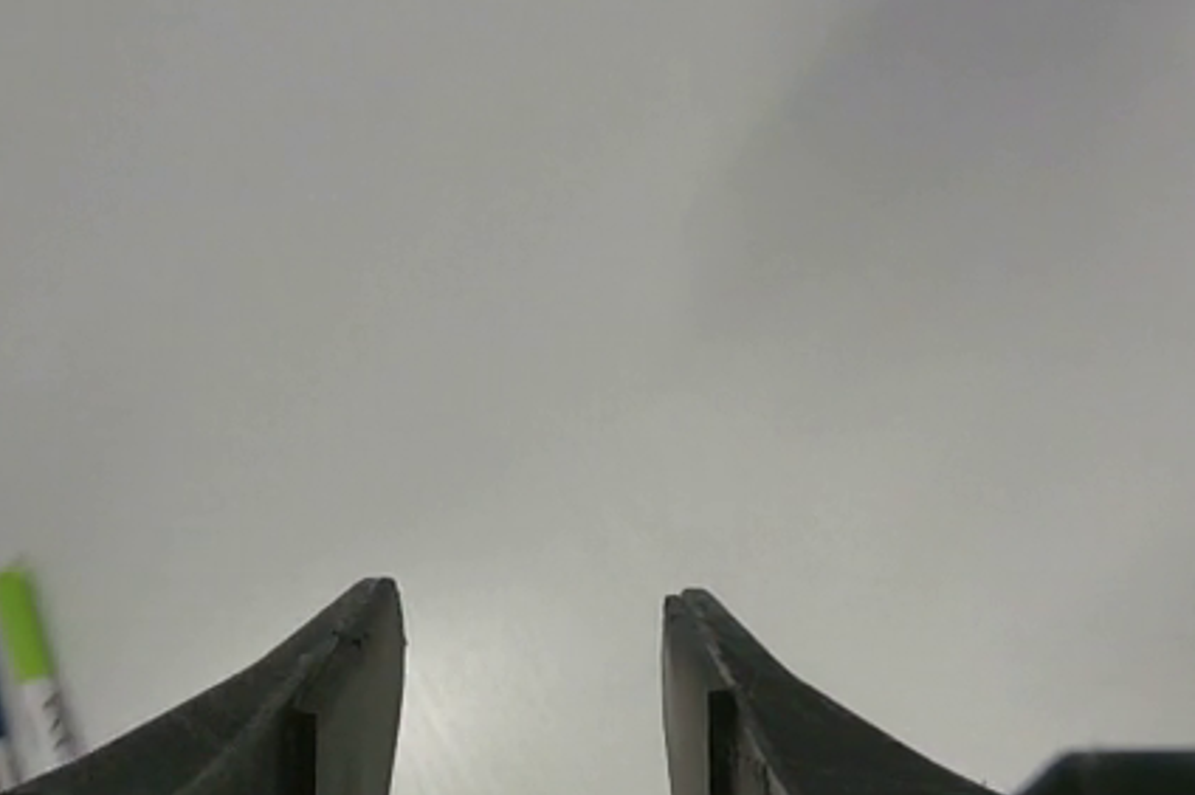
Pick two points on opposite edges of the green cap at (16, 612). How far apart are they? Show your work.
True span ≈ 4.0 cm
Edges: (5, 570), (34, 676)
Apparent span = √((34 − 5)² + (676 − 570)²) = 110 px
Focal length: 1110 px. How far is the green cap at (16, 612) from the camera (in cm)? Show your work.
Depth = focal length × true span ÷ apparent span = 1110 × 4.0 ÷ 110 = 40.4 cm
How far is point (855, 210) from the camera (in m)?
0.287
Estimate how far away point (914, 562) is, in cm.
27.6
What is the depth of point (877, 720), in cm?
27.7
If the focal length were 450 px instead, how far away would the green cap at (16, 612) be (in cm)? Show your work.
Depth = focal length × true span ÷ apparent span = 450 × 4.0 ÷ 110 = 16.4 cm
